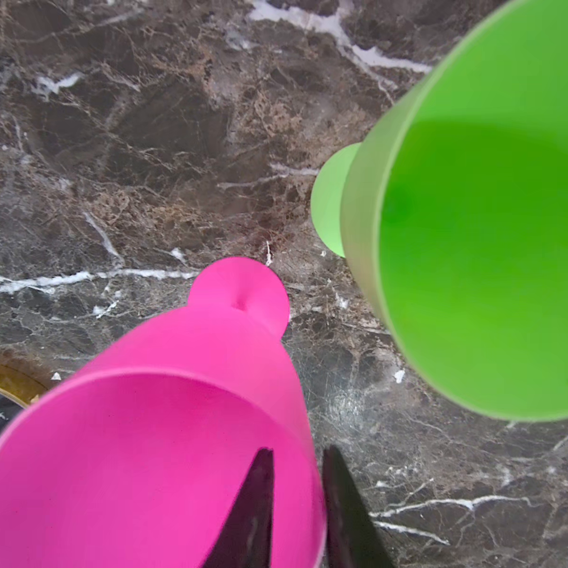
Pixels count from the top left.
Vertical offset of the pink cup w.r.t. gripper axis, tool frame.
Down by 19 millimeters.
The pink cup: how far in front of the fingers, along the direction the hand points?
~12 millimeters.
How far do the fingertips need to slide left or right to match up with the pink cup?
Left by 64 millimeters.
